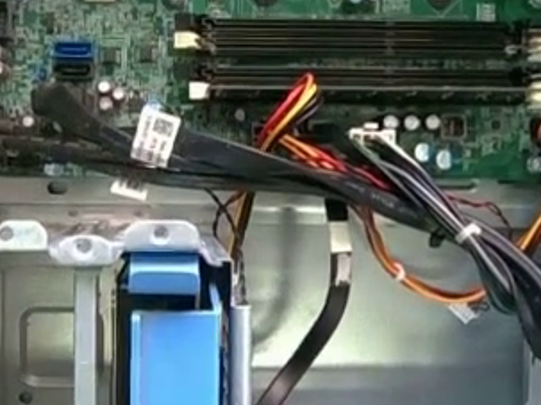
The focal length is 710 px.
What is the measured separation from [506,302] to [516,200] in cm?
8.7

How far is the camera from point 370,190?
25.5 cm

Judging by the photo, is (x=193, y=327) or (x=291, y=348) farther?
(x=291, y=348)

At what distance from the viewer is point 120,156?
0.782 feet

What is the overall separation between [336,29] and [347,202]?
8.6 centimetres

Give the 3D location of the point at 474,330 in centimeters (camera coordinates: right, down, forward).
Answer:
(9.2, 5.9, 34.2)

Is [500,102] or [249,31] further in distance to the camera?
[500,102]

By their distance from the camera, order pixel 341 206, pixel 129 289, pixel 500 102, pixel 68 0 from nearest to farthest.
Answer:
1. pixel 129 289
2. pixel 341 206
3. pixel 68 0
4. pixel 500 102

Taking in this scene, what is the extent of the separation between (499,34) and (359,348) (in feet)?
0.493

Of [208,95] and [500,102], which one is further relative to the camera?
[500,102]

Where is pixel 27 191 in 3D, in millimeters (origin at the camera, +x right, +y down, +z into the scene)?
(-107, -5, 302)

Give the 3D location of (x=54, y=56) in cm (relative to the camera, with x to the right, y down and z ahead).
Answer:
(-9.0, -6.1, 28.6)

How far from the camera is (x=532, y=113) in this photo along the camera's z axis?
325 millimetres

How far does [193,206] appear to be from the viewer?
304 mm

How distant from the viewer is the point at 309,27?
0.302m

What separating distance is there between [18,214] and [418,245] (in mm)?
180

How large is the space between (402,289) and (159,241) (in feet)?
0.641

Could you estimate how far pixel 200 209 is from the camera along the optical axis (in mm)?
304

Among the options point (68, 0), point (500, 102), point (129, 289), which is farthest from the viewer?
point (500, 102)

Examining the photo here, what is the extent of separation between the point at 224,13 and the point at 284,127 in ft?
0.279

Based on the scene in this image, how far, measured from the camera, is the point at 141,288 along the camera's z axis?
6.36 inches

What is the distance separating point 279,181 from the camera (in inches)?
9.57

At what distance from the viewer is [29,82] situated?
0.291m
